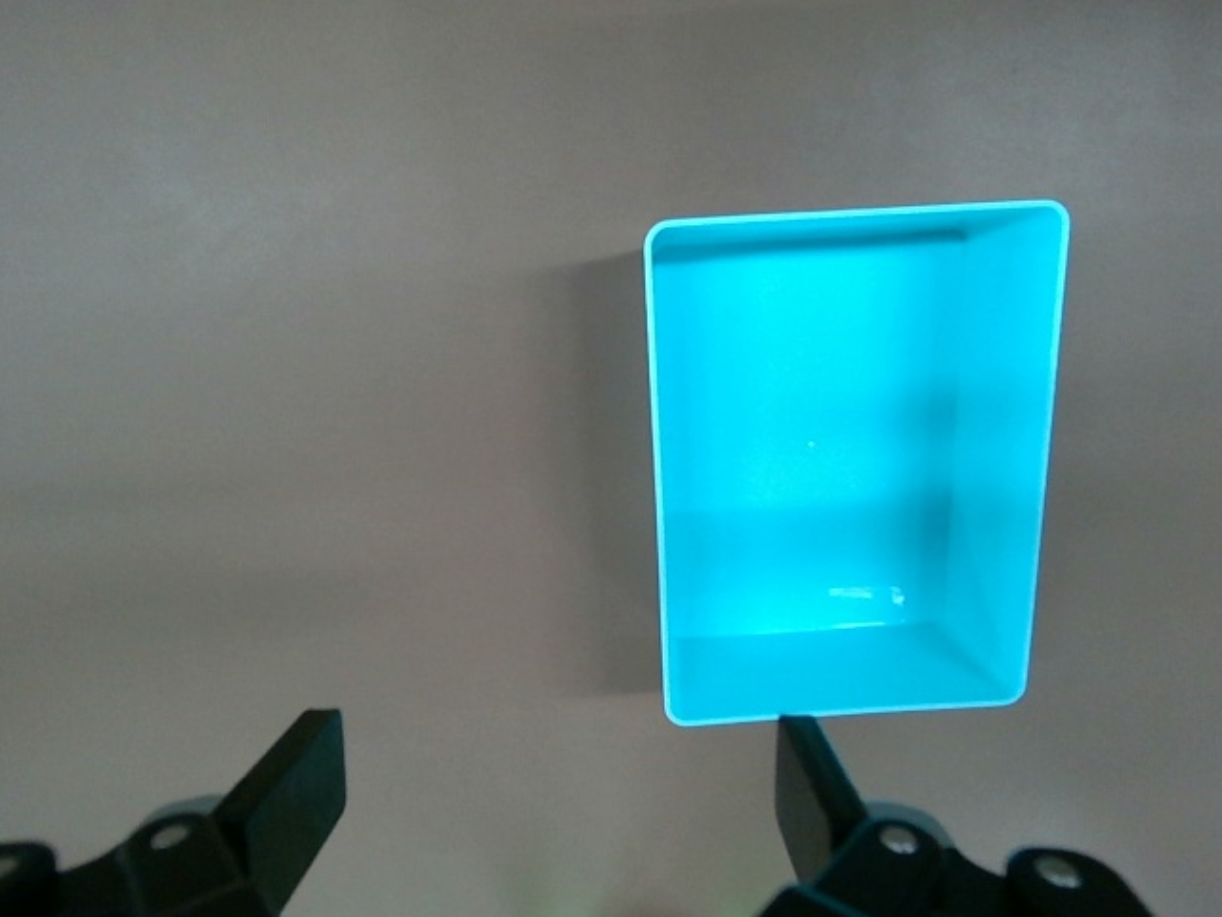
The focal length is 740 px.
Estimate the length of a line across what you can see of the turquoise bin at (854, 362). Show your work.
Real size ≈ 22.7 cm
Edge pixels: (655, 471), (1046, 454)
Size in pixels = sqrt((1046 - 655)^2 + (471 - 454)^2) = 391 px
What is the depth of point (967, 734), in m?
0.54
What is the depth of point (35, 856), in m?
0.11
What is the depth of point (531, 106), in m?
0.43
